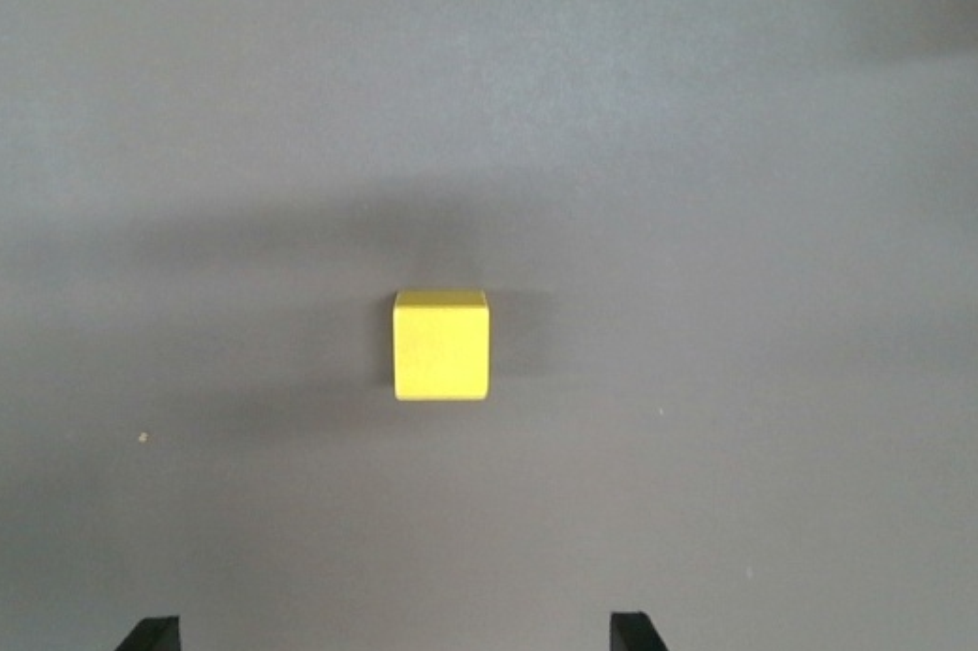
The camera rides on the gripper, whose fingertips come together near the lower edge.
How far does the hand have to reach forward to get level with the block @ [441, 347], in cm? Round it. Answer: 22 cm or so.
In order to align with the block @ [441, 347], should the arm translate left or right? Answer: My answer: right.
